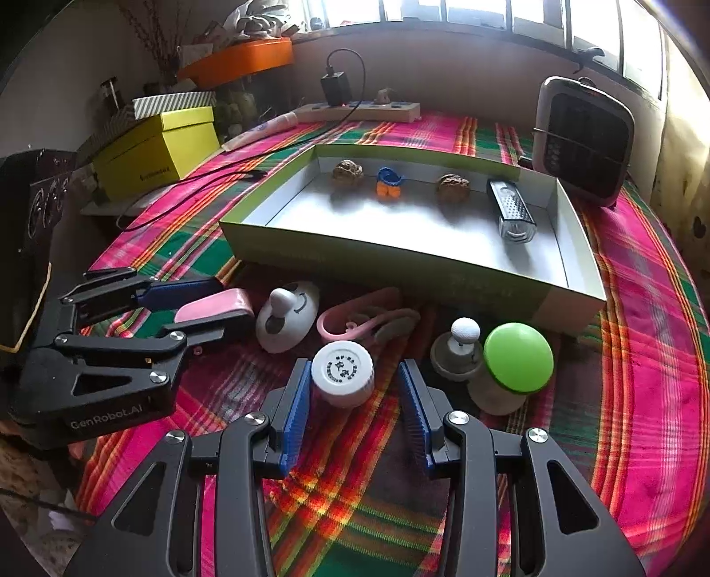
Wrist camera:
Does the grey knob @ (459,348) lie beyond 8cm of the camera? yes
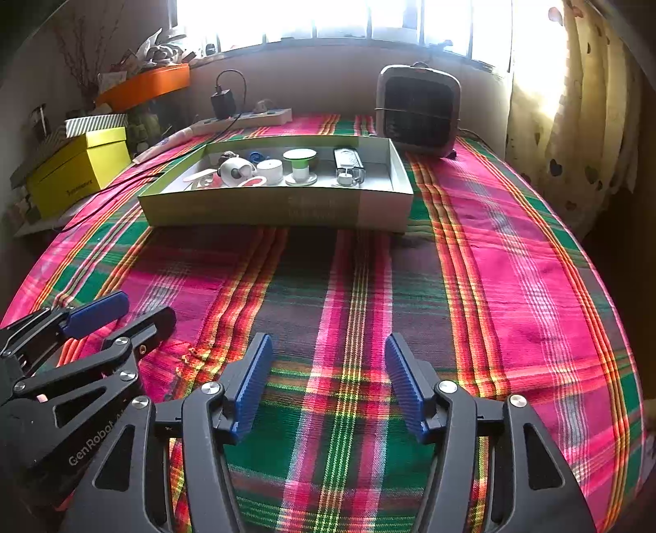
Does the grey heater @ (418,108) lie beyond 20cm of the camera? yes
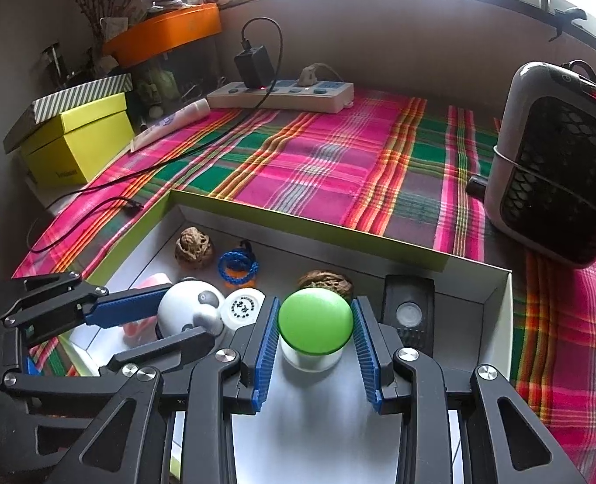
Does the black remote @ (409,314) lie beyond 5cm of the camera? yes
